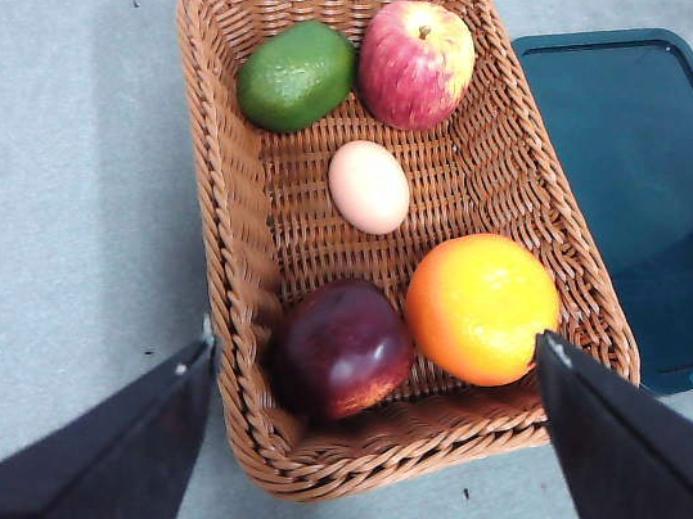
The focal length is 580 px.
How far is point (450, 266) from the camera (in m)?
0.293
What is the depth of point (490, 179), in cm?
36.7
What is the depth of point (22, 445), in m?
0.286
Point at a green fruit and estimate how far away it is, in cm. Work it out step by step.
Location: (298, 75)
Edge pixels: (243, 112), (349, 42)
Size in pixels = sqrt((349 - 243)^2 + (112 - 42)^2) = 127 px
Physical size ≈ 7.8 cm
Depth = focal length * physical size / size in pixels = 580 * 7.8 / 127 = 35.6 cm
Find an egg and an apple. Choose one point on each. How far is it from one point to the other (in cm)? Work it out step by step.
Egg: at (368, 179), depth ≈ 32.6 cm
Apple: at (415, 63), depth ≈ 33.4 cm
Gap in the image plane ≈ 7.2 cm
Depth gap = 33.4 - 32.6 = 0.8 cm
Straight-line distance = sqrt(gap in the image plane^2 + depth gap^2) = sqrt(7.2^2 + 0.8^2) = 7.2 cm
